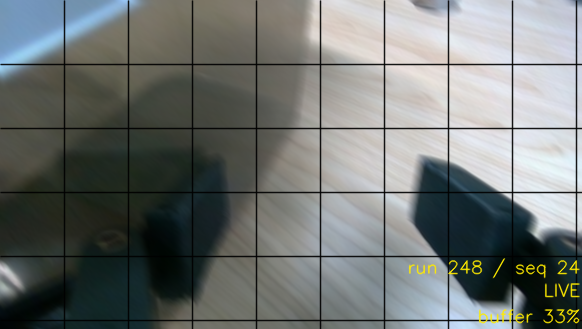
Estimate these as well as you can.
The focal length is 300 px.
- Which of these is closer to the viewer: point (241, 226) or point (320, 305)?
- Point (320, 305).
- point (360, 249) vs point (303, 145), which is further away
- Point (303, 145).
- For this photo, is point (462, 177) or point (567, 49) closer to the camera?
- Point (462, 177).
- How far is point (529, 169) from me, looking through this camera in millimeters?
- 175 mm.
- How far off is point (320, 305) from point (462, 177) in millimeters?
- 81 mm.
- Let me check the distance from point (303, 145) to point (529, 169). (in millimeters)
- 135 mm.
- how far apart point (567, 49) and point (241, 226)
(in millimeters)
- 318 mm.
